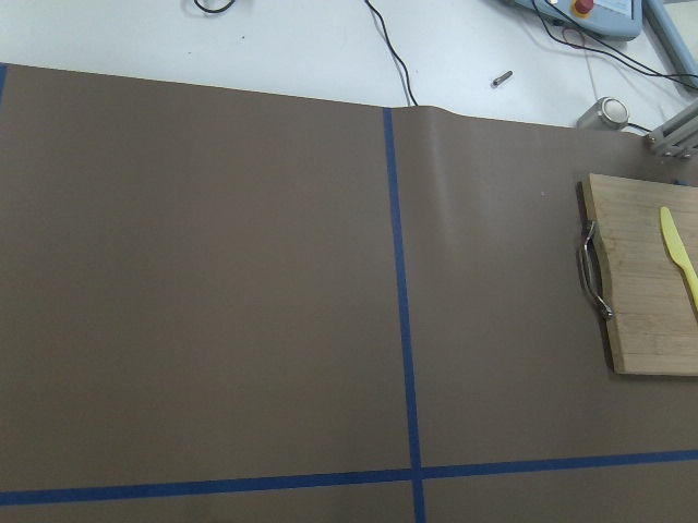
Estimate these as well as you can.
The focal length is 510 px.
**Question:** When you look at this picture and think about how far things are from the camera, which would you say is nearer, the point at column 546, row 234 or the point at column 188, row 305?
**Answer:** point at column 188, row 305

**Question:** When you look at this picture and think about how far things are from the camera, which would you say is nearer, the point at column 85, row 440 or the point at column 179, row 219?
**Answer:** point at column 85, row 440

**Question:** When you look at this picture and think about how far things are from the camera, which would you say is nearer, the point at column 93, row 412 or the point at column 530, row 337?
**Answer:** point at column 93, row 412

